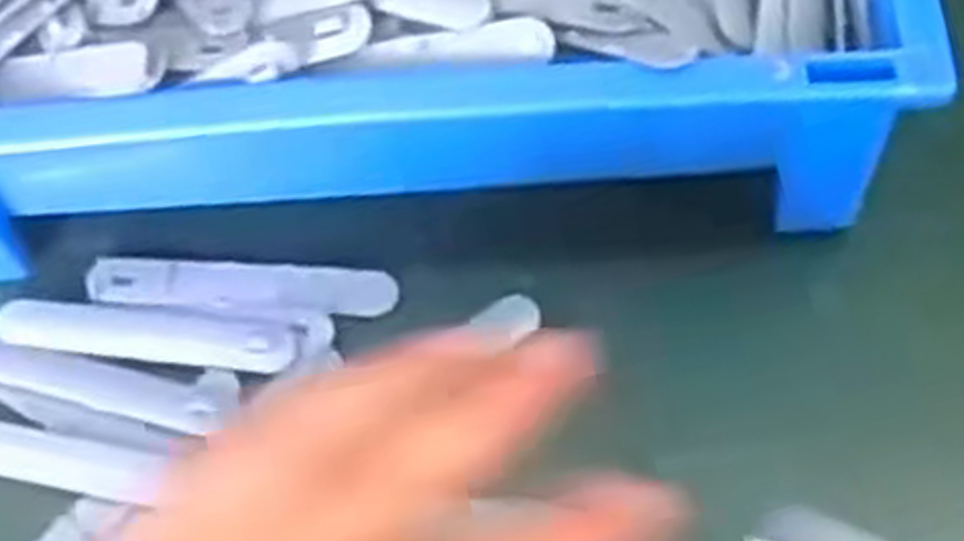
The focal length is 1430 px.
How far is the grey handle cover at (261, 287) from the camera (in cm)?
44.5
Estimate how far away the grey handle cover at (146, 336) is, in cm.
43.6
